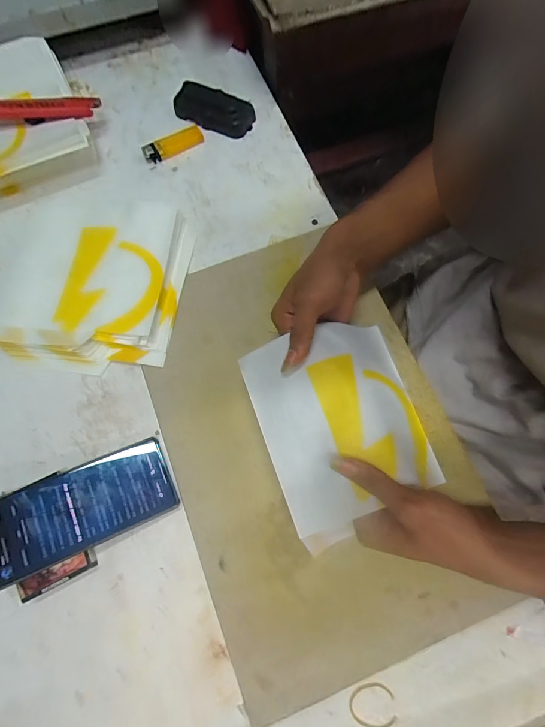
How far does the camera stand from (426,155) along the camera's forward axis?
1.168 feet

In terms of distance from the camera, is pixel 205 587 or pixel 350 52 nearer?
pixel 205 587

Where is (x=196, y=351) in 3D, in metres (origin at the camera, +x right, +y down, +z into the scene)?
(-0.083, -0.011, 0.375)

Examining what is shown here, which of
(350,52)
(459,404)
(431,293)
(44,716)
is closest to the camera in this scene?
(44,716)

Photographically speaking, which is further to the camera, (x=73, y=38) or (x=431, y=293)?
(x=73, y=38)

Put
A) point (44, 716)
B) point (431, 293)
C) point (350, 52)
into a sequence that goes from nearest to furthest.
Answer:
point (44, 716) → point (431, 293) → point (350, 52)

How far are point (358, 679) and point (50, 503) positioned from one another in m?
0.320

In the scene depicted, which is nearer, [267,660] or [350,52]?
[267,660]

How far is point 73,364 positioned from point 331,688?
40.5cm

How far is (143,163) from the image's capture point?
1.545 ft

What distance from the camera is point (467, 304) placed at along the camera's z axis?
16.50 inches

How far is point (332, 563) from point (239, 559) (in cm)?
8.9

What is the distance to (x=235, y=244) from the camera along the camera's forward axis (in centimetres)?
42.1

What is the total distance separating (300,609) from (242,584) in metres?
0.058

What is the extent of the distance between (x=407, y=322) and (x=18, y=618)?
531 mm

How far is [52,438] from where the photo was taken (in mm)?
357

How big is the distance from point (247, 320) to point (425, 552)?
0.911ft

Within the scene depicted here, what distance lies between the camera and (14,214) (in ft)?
1.468

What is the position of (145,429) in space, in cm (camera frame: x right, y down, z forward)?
(-13.3, 7.2, 35.7)

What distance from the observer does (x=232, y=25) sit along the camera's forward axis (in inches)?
19.52

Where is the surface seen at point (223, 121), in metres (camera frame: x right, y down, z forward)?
(-0.062, -0.315, 0.471)

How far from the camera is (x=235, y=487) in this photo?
0.333 m

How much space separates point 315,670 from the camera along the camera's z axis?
0.278 meters
